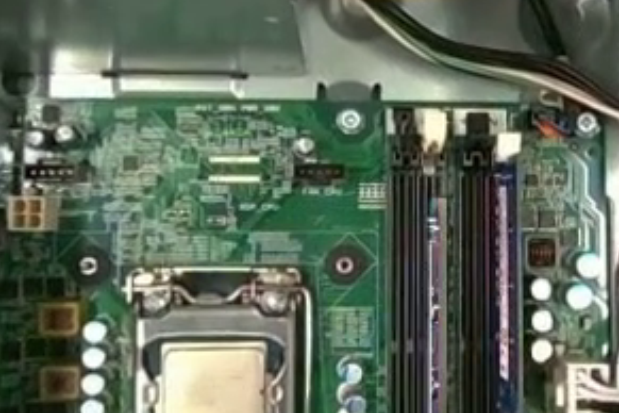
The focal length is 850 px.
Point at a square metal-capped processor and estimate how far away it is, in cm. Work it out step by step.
Location: (213, 382)
Endpoints: (158, 400), (266, 400)
Size in the image = 266 - 158 = 108 px
Physical size ≈ 3.1 cm
Distance = focal length * physical size / size in the image = 850 * 3.1 / 108 = 24.4 cm
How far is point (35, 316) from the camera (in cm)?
24.4
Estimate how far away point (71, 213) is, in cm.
24.7
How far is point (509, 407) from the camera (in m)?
0.241
